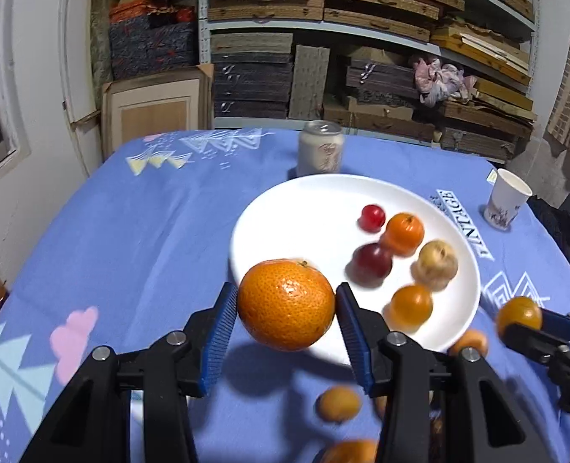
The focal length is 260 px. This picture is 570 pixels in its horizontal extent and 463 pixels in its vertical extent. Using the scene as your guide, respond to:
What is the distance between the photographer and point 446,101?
0.961m

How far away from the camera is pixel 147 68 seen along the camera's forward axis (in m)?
1.054

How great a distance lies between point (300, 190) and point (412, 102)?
117.3 cm

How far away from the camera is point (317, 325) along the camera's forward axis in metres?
0.101

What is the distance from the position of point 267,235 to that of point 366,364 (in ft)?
0.682

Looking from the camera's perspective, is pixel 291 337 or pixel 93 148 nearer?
pixel 291 337

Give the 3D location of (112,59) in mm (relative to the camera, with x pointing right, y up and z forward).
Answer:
(-995, 977, 990)

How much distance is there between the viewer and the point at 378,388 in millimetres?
62

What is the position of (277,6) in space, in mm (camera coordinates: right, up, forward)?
(-32, 994, 823)

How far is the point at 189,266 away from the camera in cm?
25.2

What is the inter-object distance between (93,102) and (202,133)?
1120 mm

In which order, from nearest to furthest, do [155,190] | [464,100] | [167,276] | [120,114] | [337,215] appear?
[167,276] < [337,215] < [155,190] < [464,100] < [120,114]

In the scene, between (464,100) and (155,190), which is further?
(464,100)

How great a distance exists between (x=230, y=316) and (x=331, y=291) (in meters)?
0.046

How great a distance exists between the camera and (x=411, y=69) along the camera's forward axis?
3.314ft

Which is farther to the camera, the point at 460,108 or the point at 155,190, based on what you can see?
the point at 460,108

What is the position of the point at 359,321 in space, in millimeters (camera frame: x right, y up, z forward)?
(27, -33, 88)

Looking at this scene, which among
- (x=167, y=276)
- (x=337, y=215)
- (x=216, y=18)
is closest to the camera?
(x=167, y=276)

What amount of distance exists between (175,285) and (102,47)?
1544mm

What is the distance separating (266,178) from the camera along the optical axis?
0.384 metres

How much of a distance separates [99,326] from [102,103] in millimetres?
1393

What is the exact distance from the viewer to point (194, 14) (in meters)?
0.929

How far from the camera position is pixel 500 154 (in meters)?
1.079
